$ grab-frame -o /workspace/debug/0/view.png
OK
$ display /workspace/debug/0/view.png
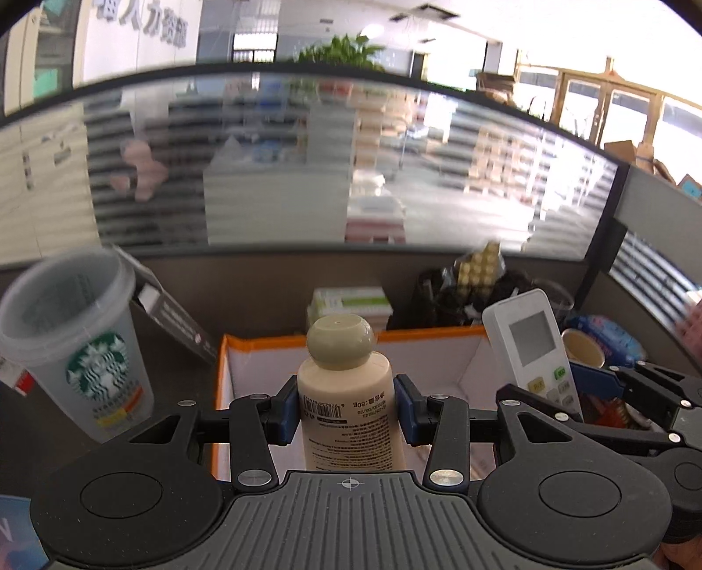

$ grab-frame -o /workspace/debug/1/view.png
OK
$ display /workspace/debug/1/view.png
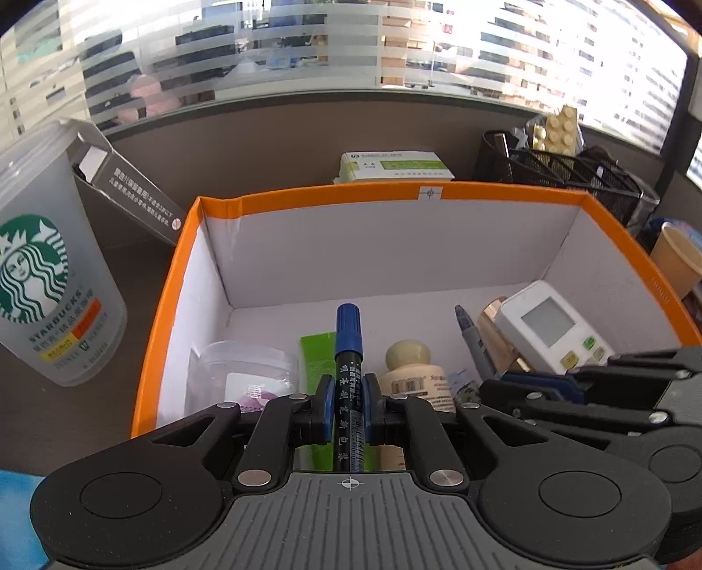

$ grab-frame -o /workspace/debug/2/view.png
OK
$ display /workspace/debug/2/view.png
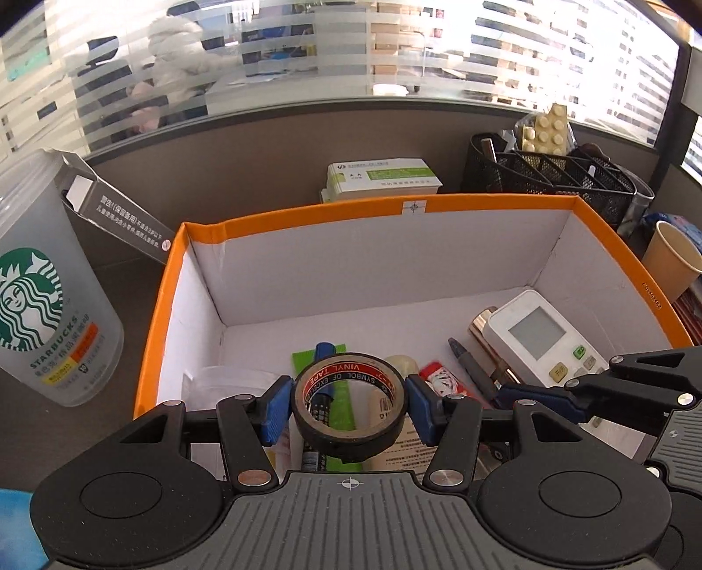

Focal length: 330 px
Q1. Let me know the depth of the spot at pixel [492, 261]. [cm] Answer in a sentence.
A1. In this image, the depth of the spot at pixel [492, 261] is roughly 24.0 centimetres.

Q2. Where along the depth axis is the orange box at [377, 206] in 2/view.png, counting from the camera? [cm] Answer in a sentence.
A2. From the lens, the orange box at [377, 206] in 2/view.png is about 18.6 centimetres away.

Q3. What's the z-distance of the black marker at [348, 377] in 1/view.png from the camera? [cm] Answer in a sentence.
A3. The camera is separated from the black marker at [348, 377] in 1/view.png by 13.7 centimetres.

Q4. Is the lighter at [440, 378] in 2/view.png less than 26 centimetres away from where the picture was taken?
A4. Yep.

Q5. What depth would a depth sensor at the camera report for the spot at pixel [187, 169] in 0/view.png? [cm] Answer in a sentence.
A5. The picture puts the spot at pixel [187, 169] in 0/view.png at a depth of 30.5 centimetres.

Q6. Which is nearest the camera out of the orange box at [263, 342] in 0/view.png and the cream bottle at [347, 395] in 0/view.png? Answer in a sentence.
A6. Of the orange box at [263, 342] in 0/view.png and the cream bottle at [347, 395] in 0/view.png, the lower depth value goes to the cream bottle.

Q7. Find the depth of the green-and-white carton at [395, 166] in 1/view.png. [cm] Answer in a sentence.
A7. The green-and-white carton at [395, 166] in 1/view.png has a depth from the camera of 27.3 centimetres.

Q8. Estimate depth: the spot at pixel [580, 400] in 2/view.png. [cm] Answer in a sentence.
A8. The spot at pixel [580, 400] in 2/view.png is at a depth of 11.6 centimetres.

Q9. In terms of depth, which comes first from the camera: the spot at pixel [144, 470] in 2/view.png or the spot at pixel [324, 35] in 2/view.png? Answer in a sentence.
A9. Of the spot at pixel [144, 470] in 2/view.png and the spot at pixel [324, 35] in 2/view.png, the one in front from the camera's view is the spot at pixel [144, 470] in 2/view.png.

